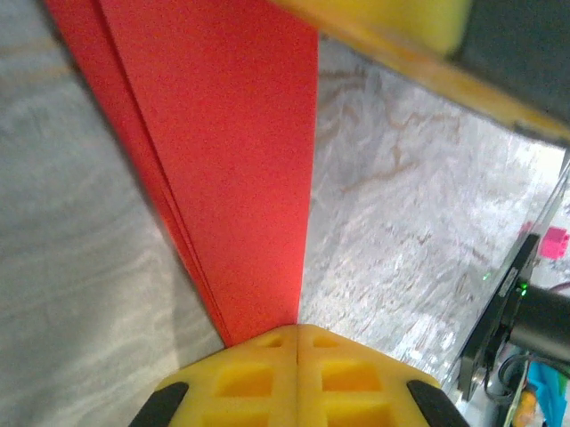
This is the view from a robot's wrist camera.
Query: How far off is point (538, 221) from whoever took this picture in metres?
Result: Around 0.414 m
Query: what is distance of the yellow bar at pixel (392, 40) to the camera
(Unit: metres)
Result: Around 0.038 m
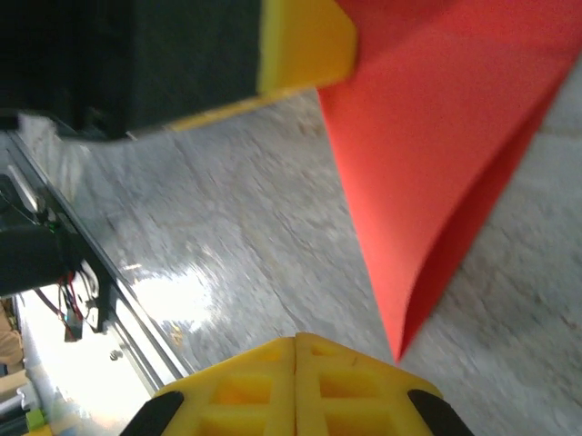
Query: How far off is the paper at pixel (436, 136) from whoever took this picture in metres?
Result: Around 0.098 m
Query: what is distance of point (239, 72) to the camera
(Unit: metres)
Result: Around 0.089 m
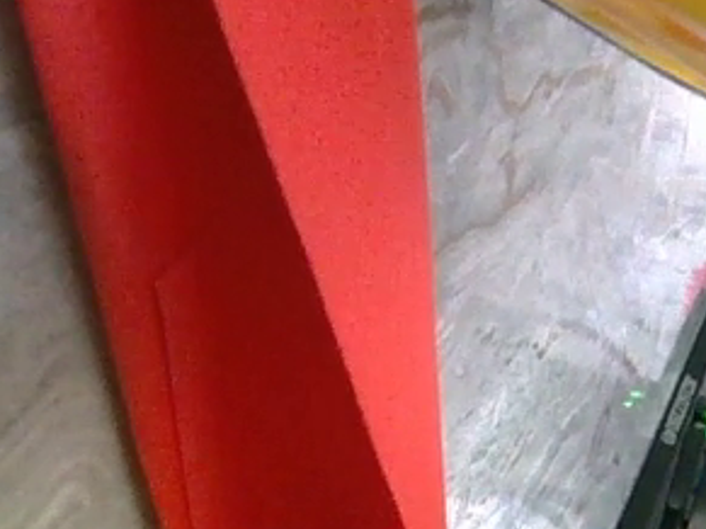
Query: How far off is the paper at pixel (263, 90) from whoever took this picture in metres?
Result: Around 0.066 m
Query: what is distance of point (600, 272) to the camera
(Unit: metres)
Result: Around 0.204 m
